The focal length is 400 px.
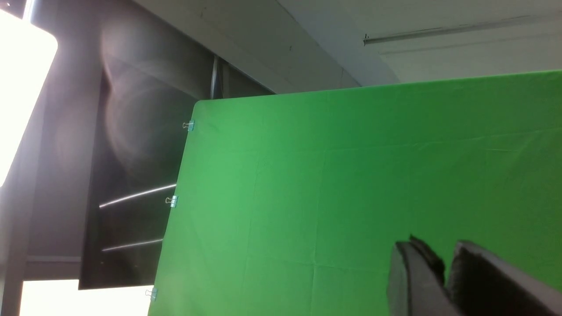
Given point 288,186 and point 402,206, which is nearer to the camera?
point 402,206

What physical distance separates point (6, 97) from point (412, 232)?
2.454 ft

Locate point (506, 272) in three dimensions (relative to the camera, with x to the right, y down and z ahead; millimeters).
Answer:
(51, 25, 89)

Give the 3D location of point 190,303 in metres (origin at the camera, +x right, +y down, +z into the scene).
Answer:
(-0.198, 0.298, 0.830)

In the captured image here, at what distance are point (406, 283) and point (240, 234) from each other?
73.6 centimetres

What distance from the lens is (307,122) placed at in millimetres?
784

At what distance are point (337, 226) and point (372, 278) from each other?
0.350ft

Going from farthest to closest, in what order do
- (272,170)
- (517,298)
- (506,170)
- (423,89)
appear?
(272,170) > (423,89) > (506,170) > (517,298)

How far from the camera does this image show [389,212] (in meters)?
0.637

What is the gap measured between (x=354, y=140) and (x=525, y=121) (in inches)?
10.57

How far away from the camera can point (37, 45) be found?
2.476ft

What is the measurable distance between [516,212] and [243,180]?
50.9 centimetres

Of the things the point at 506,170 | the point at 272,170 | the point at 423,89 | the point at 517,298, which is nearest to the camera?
the point at 517,298

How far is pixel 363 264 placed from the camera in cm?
63.7

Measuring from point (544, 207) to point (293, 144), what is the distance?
1.438 ft

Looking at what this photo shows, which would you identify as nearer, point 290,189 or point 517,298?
point 517,298

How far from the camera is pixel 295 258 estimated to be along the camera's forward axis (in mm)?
714

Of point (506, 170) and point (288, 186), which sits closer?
point (506, 170)

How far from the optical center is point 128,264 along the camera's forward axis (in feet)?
4.313

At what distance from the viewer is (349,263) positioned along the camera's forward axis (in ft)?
2.141

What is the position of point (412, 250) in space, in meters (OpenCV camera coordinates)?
(0.032, 0.022, 0.099)

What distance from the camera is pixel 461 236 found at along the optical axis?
566 mm

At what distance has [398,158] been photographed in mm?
651
